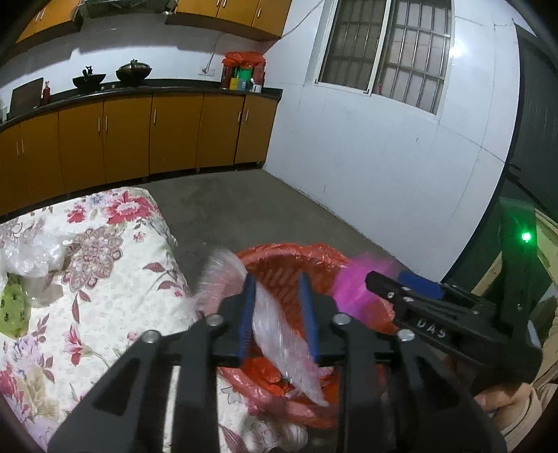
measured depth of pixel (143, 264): 0.26 m.
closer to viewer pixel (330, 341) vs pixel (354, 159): Pixel (330, 341).
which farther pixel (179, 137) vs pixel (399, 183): Pixel (179, 137).
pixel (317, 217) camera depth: 1.57 m.
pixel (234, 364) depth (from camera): 0.06 m.
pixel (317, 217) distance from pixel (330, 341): 1.53 m.
